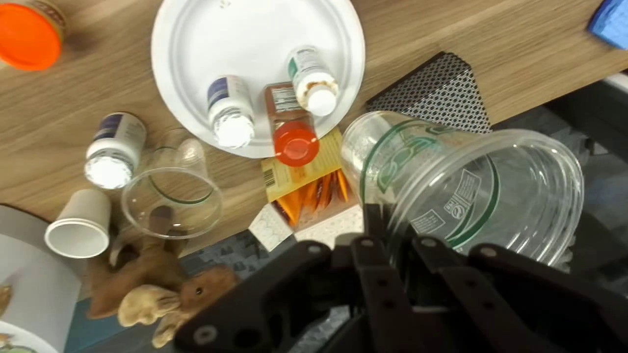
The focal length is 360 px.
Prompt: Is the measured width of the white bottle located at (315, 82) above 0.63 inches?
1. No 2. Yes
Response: 2

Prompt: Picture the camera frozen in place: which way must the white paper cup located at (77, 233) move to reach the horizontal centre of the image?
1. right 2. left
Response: 1

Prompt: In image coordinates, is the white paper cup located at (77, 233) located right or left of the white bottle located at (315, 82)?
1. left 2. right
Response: 1

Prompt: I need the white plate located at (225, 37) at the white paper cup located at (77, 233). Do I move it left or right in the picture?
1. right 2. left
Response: 2

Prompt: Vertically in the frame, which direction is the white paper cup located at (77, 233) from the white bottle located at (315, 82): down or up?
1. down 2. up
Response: 1

